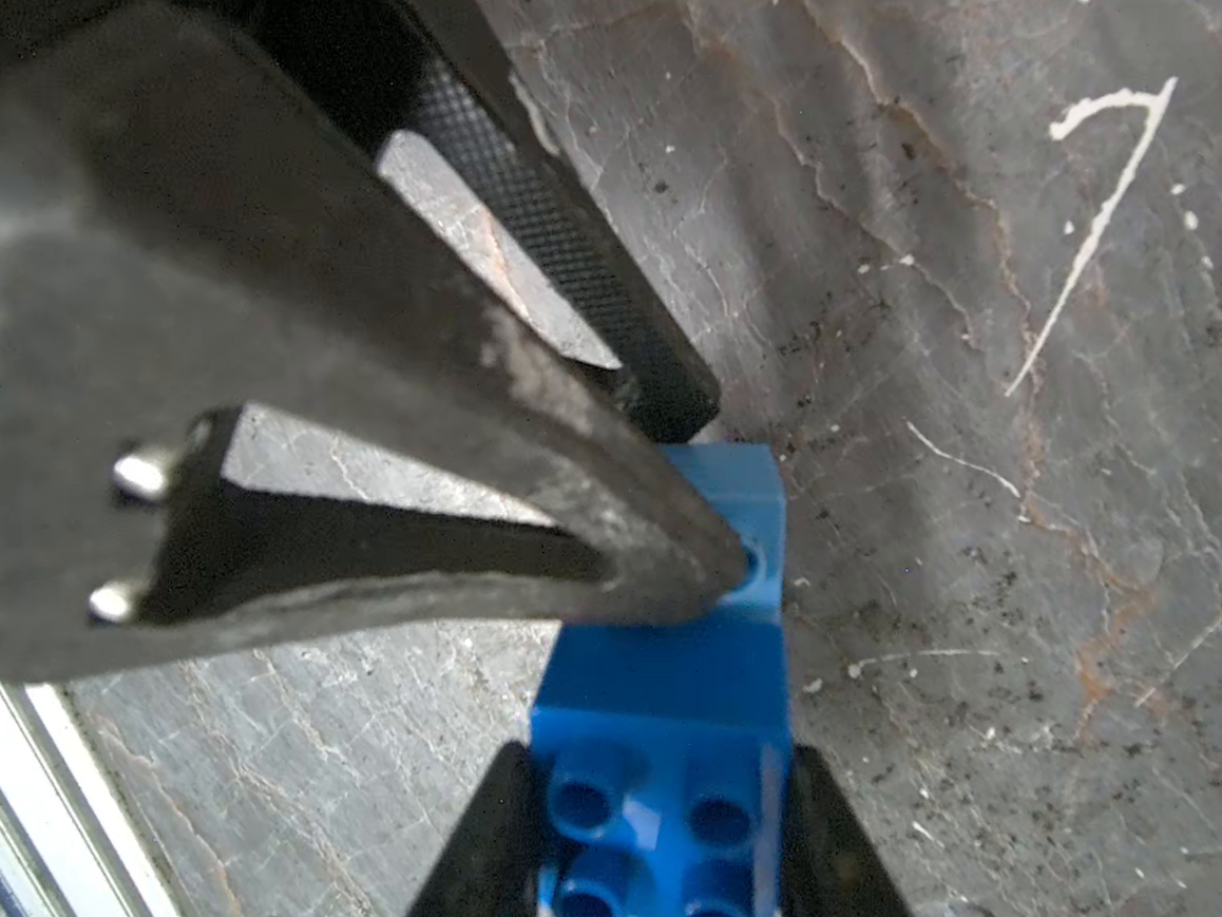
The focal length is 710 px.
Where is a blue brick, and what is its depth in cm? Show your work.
Pixel: (662, 715)
Edges: (535, 702), (788, 702)
Size in pixels = 788 - 535 = 253 px
True size ≈ 3.1 cm
Depth = focal length * true size / size in pixels = 710 * 3.1 / 253 = 8.7 cm
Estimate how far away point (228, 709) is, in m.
0.219
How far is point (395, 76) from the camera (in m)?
0.082
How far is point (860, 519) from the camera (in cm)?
18.1
